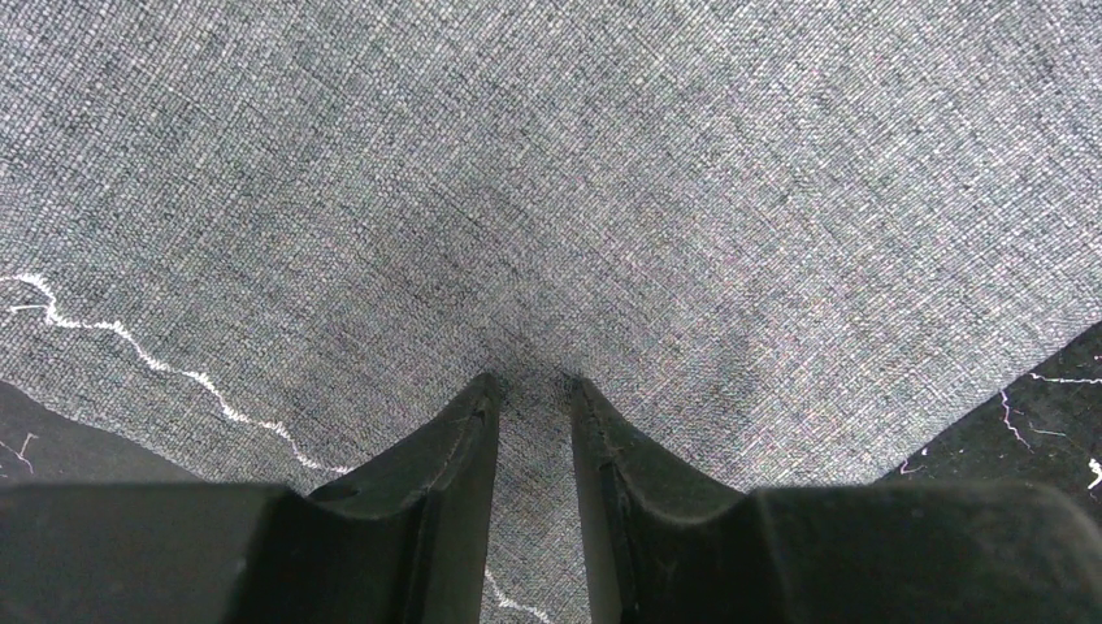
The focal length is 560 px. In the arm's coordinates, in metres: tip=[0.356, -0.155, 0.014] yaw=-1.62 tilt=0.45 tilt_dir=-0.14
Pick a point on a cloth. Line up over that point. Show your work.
Cloth: pixel (740, 207)
Going straight down, the gripper lands at: (532, 384)
Error right in the picture ≈ 0.048 m
Error up in the picture ≈ 0.048 m
Picture right, in the arm's axes = (cos(yaw), sin(yaw)) = (cos(-1.62), sin(-1.62)) = (-0.049, -0.999)
Picture up, in the arm's axes = (-sin(yaw), cos(yaw)) = (0.999, -0.049)
Move = error right × picture right + error up × picture up = 0.048 × (-0.049, -0.999) + 0.048 × (0.999, -0.049) = (0.046, -0.050) m
Goal = tip + move = (0.356, -0.155) + (0.046, -0.050) = (0.402, -0.205) m
Length of the move = √(0.046² + (-0.050)²) = 0.068 m
Lined up already (within 0.02 m)? 0.068 ≥ 0.02, so no
